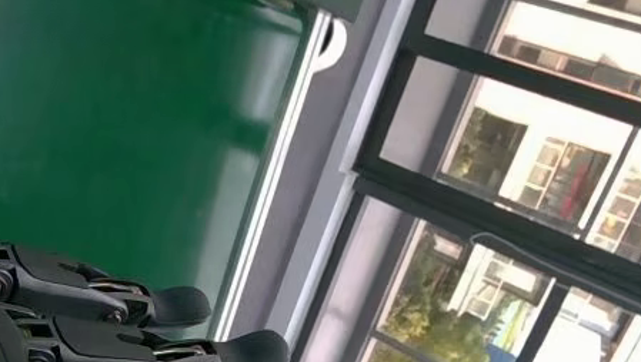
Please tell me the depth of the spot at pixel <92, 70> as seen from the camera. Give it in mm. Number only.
494

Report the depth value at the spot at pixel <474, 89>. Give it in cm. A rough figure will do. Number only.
268

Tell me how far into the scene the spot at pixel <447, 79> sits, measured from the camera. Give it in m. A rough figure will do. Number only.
2.72

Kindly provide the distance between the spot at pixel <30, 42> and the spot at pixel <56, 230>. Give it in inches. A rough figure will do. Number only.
7

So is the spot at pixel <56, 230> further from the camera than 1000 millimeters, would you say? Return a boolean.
False

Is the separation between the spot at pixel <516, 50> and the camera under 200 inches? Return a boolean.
True

